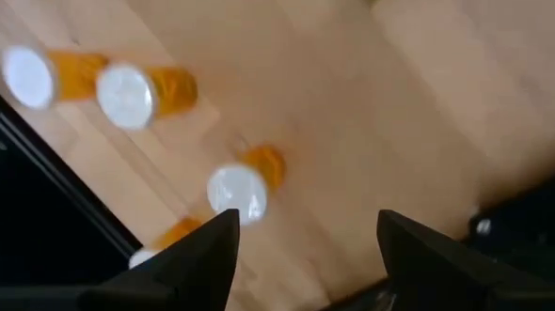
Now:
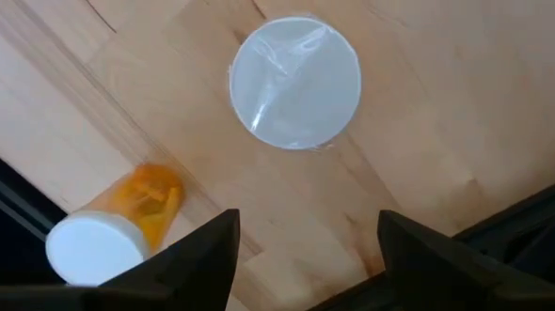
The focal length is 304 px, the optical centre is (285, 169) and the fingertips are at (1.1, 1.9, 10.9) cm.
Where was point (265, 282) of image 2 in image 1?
[261, 300]
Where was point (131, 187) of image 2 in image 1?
[177, 232]
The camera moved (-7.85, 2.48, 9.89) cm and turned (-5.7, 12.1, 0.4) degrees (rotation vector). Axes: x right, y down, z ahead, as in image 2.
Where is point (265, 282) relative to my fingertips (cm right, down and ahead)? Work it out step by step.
Same point in image 1: (261, 300)
Lens distortion: small
Without the rotation = (261, 300) rotated by (5.7, -12.1, -0.4) degrees = (197, 270)
Shift in x = 197 − 265 = -68 px
Pixels from centre = 197 − 285 = -88 px
Depth = (focal length × move right − pixels from centre × move ahead) / shift = (304 × (-7.85) − (-88) × 9.89) / (-68) = (-2386.4 − (-870.32)) / (-68) = -1516.08 / (-68) = 22.3 cm
Right of the camera = (x − centre x) × depth / focal length = (265 − 285) × 22.3 / 304 = -1.5 cm
Down from the camera = (y − centre y) × depth / focal length = (282 − 169) × 22.3 / 304 = 8.3 cm
Offset = (right, down, depth) − fingertips = (-1.5, 8.3, 22.3) − (1.1, 1.9, 10.9) = (-2.6, 6.4, 11.4) cm
Between the fingers? no
